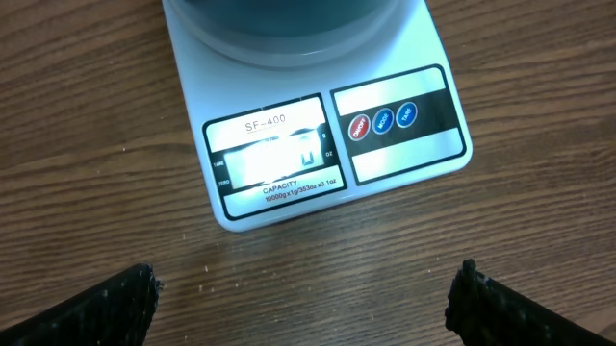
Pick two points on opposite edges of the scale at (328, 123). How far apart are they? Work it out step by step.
Real span ≈ 15.1 cm
Opposite edges: (190, 119), (444, 54)
Span in the image = √((444 − 190)² + (119 − 54)²) = 262 px
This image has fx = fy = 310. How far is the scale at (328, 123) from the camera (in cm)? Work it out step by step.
Depth = focal length × real span ÷ span in the image = 310 × 15.1 ÷ 262 = 17.9 cm
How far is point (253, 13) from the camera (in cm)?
12.3
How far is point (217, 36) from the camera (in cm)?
15.9
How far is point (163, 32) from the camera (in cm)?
20.3
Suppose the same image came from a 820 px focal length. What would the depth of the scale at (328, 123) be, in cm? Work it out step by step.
Depth = focal length × real span ÷ span in the image = 820 × 15.1 ÷ 262 = 47.3 cm
